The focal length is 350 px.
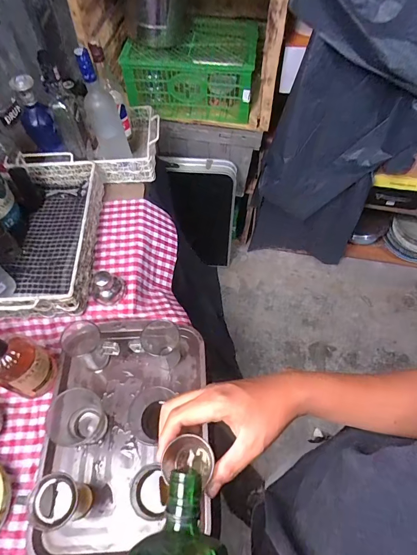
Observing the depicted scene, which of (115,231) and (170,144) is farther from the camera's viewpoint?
(170,144)

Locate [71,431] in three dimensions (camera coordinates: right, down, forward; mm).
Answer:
(-248, 281, 629)

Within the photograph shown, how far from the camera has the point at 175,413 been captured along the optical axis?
0.33m

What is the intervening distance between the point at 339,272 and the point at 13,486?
4.893 feet

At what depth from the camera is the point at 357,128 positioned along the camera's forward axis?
1.09 meters

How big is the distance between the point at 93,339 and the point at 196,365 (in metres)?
0.22

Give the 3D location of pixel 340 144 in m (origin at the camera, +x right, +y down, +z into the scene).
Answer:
(0.440, -0.445, 1.157)

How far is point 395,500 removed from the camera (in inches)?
10.01

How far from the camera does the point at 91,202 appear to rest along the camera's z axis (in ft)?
2.73

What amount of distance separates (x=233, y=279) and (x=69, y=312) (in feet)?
3.17

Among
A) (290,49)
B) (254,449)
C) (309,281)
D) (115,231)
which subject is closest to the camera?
(254,449)

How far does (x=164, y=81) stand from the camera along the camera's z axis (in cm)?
107.6

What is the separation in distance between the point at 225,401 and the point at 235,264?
1.34 metres

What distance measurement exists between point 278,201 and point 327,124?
38.1 centimetres

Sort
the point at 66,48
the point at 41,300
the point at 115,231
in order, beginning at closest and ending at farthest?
1. the point at 41,300
2. the point at 115,231
3. the point at 66,48

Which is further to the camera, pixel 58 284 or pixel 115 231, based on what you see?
pixel 115 231

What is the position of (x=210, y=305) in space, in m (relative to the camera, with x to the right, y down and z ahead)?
(0.008, 0.124, 1.525)

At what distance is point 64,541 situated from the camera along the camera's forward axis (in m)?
0.57

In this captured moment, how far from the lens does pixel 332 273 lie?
65.64 inches

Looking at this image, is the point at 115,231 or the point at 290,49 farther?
the point at 290,49

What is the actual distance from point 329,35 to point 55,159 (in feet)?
2.51

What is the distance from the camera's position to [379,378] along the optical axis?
0.38m

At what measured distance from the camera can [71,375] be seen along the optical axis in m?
0.71
